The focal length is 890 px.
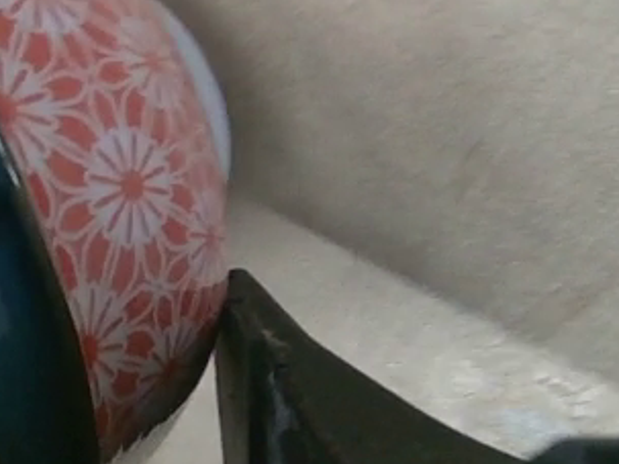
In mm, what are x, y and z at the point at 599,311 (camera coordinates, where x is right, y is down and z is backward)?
(44, 12, -150)

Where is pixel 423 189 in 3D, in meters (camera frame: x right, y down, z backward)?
(0.018, -0.007, -0.154)

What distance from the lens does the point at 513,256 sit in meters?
0.152

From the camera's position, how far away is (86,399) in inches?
3.75

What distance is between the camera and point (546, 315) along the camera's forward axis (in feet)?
0.505

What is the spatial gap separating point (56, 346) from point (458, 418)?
98 millimetres

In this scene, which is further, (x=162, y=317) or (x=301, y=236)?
(x=301, y=236)

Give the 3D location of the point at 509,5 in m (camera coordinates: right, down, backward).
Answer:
(0.028, -0.033, -0.135)

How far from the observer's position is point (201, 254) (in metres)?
0.112

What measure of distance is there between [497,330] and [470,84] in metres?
0.043

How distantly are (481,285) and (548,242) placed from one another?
0.014 m

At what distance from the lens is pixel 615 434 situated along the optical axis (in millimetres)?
158

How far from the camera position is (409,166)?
0.503 feet

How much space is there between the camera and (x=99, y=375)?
0.096 metres

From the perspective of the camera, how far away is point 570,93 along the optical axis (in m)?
0.137

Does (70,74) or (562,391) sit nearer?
(70,74)

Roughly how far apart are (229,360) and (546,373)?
59mm

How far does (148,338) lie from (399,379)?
0.079 meters

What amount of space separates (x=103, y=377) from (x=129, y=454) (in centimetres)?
1.7

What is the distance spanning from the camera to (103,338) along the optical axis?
9.6 centimetres

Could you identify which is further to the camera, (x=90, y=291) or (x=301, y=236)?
(x=301, y=236)
